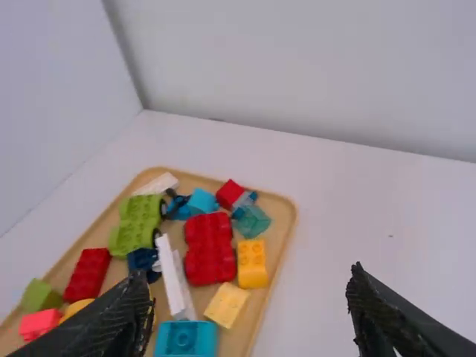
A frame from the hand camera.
> Forward gap along the approach axis between gripper tips and the small green block located at (41, 297) in millimetres?
Around 158 millimetres
> Is the dark red block located at (88, 274) positioned to the left or right of the gripper in this frame?
Left
> how much up/down does the arm need to go, in the tool frame, to face the pale yellow block located at (227, 305) straight on
(in millimetres)
Down: 179 millimetres
> How much should the hand move in the plane at right angles to the fingers to point right at the small green block located at (41, 297) in millimetres?
Left: 224 millimetres and down: 181 millimetres
> How distant is the dark blue block located at (141, 262) from the gripper fingertips in millimetres?
Around 274 millimetres
> how far is the hand from the large red block located at (208, 256) at the finger tips
(in millimetres)
Around 258 millimetres
> To have my jaws aim straight at the teal block located at (186, 340), which way in my camera view: up or down?
Down
> Looking at the gripper, is the large green block located at (138, 224) off to its left or its right?
Left
